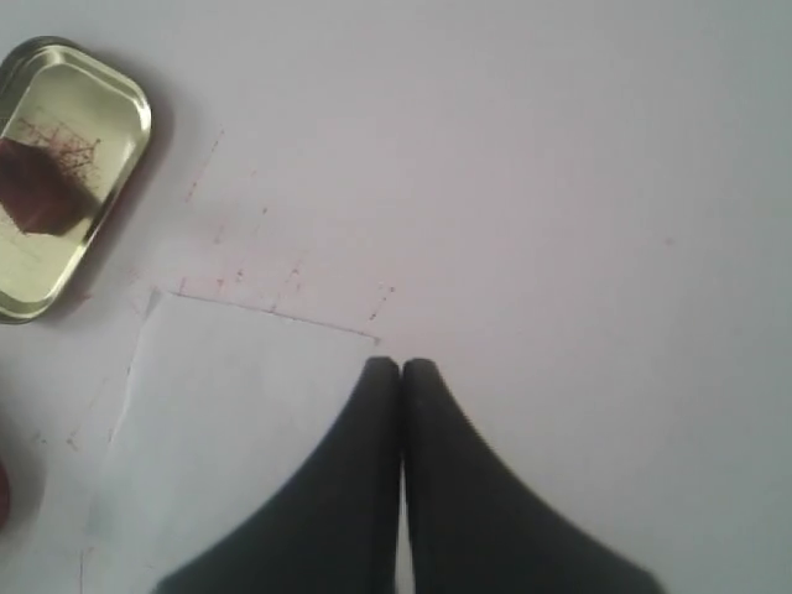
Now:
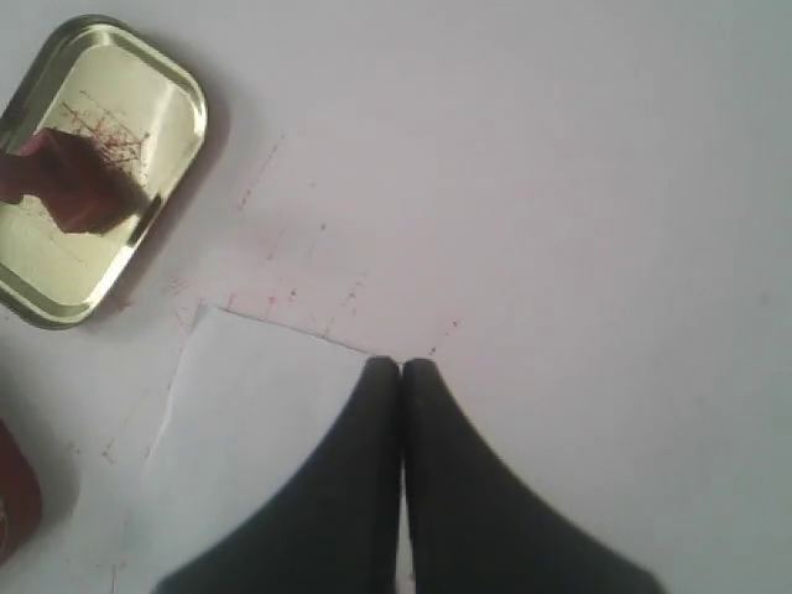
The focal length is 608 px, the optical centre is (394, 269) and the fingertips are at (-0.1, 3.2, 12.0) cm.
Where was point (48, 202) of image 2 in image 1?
[9, 206]
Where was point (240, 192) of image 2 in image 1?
[186, 185]
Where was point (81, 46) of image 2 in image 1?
[36, 66]
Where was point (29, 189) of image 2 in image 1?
out of view
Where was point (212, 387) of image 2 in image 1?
[168, 369]
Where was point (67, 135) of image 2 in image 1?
[25, 146]
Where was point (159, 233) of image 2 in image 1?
[111, 229]
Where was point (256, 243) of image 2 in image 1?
[204, 230]
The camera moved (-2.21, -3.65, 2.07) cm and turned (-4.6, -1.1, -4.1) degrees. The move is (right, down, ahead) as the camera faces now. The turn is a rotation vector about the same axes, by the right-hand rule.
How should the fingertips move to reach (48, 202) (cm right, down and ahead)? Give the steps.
Same point in image 1: (9, 206)
Lens distortion: small
Corrected for the turn = (9, 206) rotated by (4.6, 1.1, 4.1) degrees = (27, 130)
Disparity in y = 130 - 202 = -72 px
Pixels from centre = 130 - 269 = -139 px
Depth = (focal length * move down - pixels from centre * move ahead) / disparity = (608 * (-3.65) - (-139) * 2.07) / (-72) = (-2219.2 - (-287.73)) / (-72) = -1931.47 / (-72) = 26.8 cm
Right of the camera ~ -15.0 cm
Down from the camera ~ -2.9 cm
Offset = (right, down, depth) - fingertips = (-15.0, -2.9, 26.8) - (-0.1, 3.2, 12.0) = (-14.9, -6.1, 14.8) cm
Between the fingers? no
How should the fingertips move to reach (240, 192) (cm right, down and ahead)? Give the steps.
Same point in image 1: (186, 185)
Lens distortion: small
Corrected for the turn = (186, 185) rotated by (4.6, 1.1, 4.1) degrees = (204, 121)
Disparity in y = 121 - 192 = -71 px
Pixels from centre = 121 - 269 = -148 px
Depth = (focal length * move down - pixels from centre * move ahead) / disparity = (608 * (-3.65) - (-148) * 2.07) / (-71) = (-2219.2 - (-306.36)) / (-71) = -1912.84 / (-71) = 26.9 cm
Right of the camera = (x - centre x) * depth / focal length = (240 - 394) * 26.9 / 608 = -6.8 cm
Down from the camera = (y - centre y) * depth / focal length = (192 - 269) * 26.9 / 608 = -3.4 cm
Offset = (right, down, depth) - fingertips = (-6.8, -3.4, 26.9) - (-0.1, 3.2, 12.0) = (-6.7, -6.6, 14.9) cm
Between the fingers? no
